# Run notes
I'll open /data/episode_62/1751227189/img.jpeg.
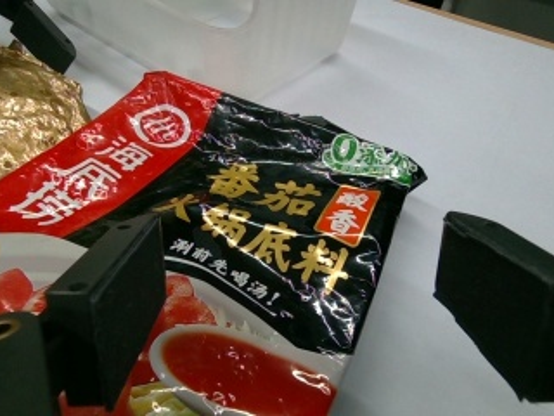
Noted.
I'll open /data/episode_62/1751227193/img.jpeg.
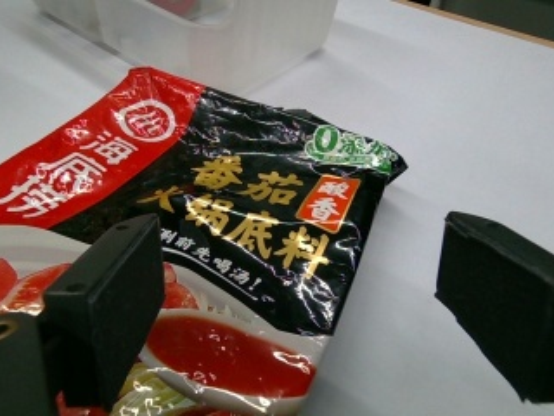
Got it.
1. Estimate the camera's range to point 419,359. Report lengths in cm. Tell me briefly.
That's 14.1 centimeters.
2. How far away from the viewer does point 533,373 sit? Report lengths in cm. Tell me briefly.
I'd estimate 6.7 centimeters.
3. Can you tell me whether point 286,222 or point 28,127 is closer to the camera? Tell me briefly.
The closer one is point 286,222.
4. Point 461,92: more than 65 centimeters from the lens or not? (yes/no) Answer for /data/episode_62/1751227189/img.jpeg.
no
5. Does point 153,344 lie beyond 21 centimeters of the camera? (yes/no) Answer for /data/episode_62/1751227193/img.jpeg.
no
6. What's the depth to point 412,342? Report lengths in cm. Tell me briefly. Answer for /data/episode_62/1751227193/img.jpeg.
Estimated at 14.5 centimeters.
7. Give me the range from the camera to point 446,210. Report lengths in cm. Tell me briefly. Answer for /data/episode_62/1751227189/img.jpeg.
Around 19.3 centimeters.
